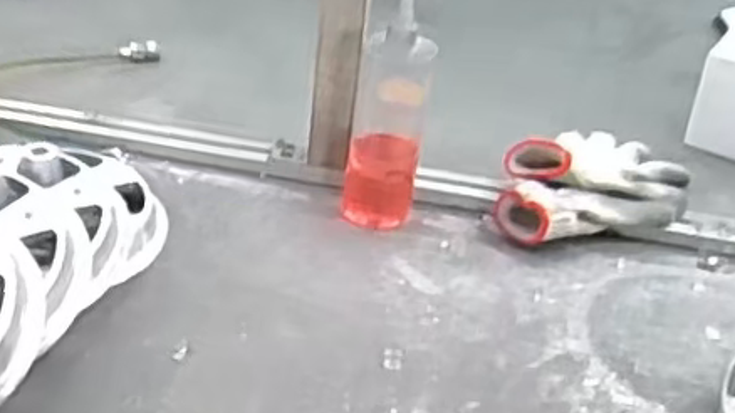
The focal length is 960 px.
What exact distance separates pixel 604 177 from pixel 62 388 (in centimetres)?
50.0

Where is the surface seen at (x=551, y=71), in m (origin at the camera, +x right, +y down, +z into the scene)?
(0.213, -0.158, 1.215)

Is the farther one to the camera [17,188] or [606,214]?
[606,214]

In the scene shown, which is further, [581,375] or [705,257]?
[705,257]

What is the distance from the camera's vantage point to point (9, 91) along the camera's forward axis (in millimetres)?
975

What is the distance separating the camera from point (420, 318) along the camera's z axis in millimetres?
759

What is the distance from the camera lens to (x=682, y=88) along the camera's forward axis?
1162mm

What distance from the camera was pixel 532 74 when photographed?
3.971 ft

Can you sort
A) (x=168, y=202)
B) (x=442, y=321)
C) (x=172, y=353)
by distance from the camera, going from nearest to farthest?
(x=172, y=353) → (x=442, y=321) → (x=168, y=202)

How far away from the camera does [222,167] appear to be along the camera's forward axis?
92.2cm

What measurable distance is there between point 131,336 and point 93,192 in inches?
5.41

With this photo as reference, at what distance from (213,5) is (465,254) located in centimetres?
64.7

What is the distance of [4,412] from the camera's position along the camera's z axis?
2.026ft

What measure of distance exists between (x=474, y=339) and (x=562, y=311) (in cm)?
8.6

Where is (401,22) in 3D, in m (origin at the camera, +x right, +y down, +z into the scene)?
(0.024, -0.145, 0.796)

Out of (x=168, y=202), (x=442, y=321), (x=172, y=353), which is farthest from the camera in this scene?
(x=168, y=202)

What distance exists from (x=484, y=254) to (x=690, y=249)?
0.18m

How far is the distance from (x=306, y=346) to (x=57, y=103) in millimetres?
439

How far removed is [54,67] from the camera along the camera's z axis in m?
1.04

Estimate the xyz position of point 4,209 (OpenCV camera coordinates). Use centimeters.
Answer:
(-27.3, 0.1, 69.4)

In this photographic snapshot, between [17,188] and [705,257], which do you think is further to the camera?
[705,257]

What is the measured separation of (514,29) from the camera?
1277 millimetres

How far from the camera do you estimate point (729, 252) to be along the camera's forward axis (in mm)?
878
